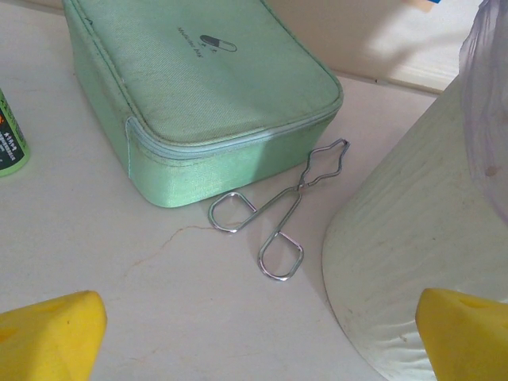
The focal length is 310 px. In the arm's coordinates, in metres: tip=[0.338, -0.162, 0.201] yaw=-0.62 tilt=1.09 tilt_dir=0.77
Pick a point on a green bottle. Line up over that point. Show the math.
Green bottle: pixel (14, 152)
Spot straight below the gripper: (182, 368)
Error right in the picture ≈ -0.164 m
Error up in the picture ≈ 0.154 m
Picture right, in the arm's axes = (cos(yaw), sin(yaw)) = (cos(-0.62), sin(-0.62)) = (0.814, -0.581)
Picture up, in the arm's axes = (-sin(yaw), cos(yaw)) = (0.581, 0.814)
Move = error right · picture right + error up · picture up = -0.164 · (0.814, -0.581) + 0.154 · (0.581, 0.814) = (-0.044, 0.221) m
Goal = tip + move = (0.338, -0.162) + (-0.044, 0.221) = (0.294, 0.059) m
Distance to move = √((-0.044)² + 0.221²) = 0.225 m
Lined up before moving (within 0.02 m)? 0.225 ≥ 0.02, so no
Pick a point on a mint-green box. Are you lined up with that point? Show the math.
Mint-green box: pixel (210, 101)
Spot straight below the gripper: (182, 368)
Error right in the picture ≈ -0.011 m (measured in the arm's xy plane; from this camera angle, the point appears right of the landing spot)
Error up in the picture ≈ 0.191 m
Picture right, in the arm's axes = (cos(yaw), sin(yaw)) = (cos(-0.62), sin(-0.62)) = (0.814, -0.581)
Picture up, in the arm's axes = (-sin(yaw), cos(yaw)) = (0.581, 0.814)
Move = error right · picture right + error up · picture up = -0.011 · (0.814, -0.581) + 0.191 · (0.581, 0.814) = (0.102, 0.162) m
Goal = tip + move = (0.338, -0.162) + (0.102, 0.162) = (0.440, 0.000) m
Distance to move = √(0.102² + 0.162²) = 0.191 m
Lined up (within 0.02 m)? 0.191 ≥ 0.02, so no
